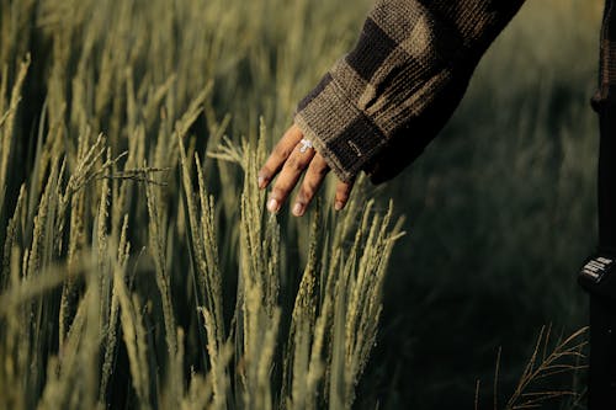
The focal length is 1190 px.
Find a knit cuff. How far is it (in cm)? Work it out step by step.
Location: (338, 129)
Opposite edges: (313, 90), (362, 166)
Span in pixels = √((362 − 313)² + (166 − 90)²) = 90 px
Real span ≈ 9.2 cm
Distance from the camera = focal length × real span ÷ span in pixels = 1190 × 9.2 ÷ 90 = 121.6 cm
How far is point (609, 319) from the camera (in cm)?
122.8
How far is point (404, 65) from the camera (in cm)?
119.7
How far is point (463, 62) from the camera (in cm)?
120.7
